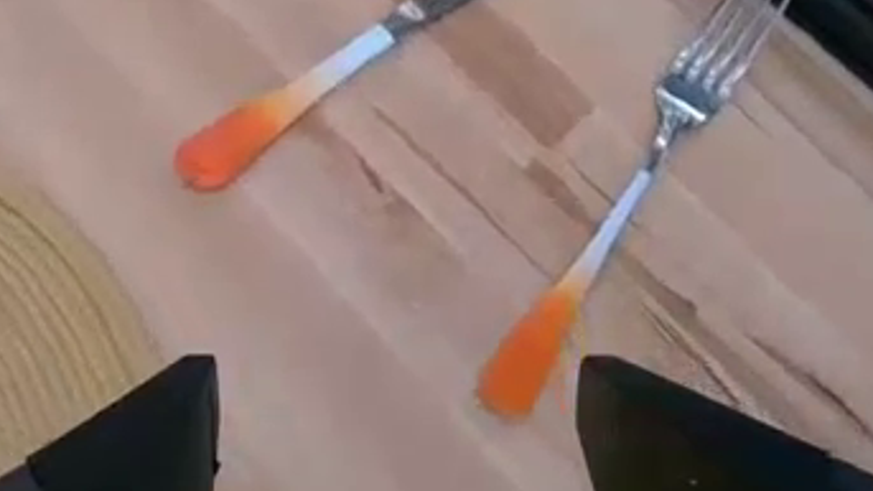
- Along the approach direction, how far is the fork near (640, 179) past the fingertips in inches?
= 8.7
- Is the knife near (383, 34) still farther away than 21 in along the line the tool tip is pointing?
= nope
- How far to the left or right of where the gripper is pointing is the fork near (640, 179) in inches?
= right: 4.3
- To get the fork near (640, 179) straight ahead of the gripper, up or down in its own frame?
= down
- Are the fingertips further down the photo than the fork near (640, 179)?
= yep
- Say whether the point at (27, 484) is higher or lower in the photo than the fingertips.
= lower
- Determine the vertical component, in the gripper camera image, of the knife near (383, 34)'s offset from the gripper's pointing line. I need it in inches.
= up: 0.8
